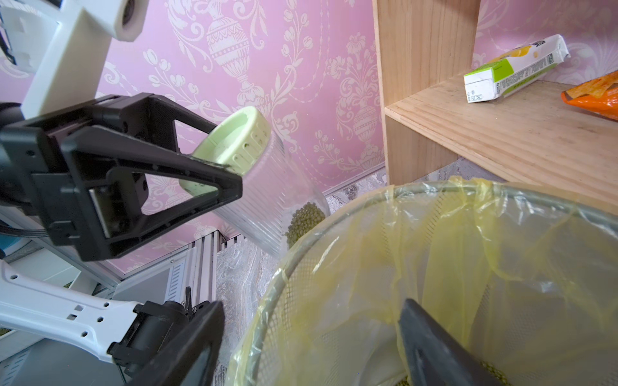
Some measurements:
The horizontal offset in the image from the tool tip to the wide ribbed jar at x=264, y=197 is 0.036 m to the left.
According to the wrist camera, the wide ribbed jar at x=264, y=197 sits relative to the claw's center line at 0.007 m up.
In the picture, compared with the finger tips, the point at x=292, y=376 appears lower.
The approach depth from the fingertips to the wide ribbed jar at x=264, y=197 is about 0.085 m.
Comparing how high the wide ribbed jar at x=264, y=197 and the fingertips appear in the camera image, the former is higher.
